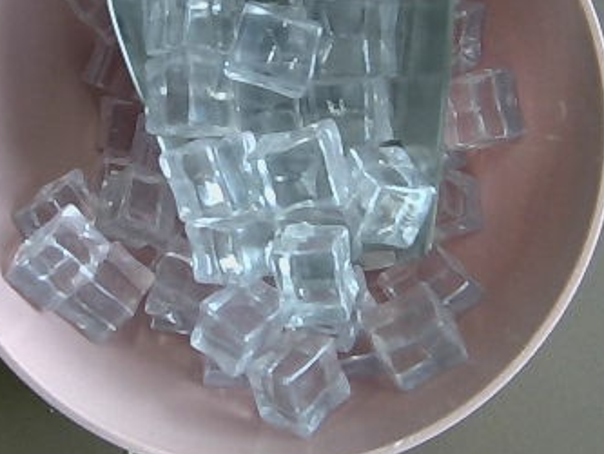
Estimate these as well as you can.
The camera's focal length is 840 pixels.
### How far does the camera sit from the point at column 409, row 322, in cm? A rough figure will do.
27 cm.

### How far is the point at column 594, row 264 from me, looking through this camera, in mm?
354 mm.

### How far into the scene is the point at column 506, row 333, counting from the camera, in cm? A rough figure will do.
26 cm.

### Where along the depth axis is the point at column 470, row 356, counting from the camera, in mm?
267 mm.

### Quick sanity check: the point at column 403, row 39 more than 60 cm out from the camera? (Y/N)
N.

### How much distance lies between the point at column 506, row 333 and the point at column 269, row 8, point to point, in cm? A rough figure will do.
12 cm.

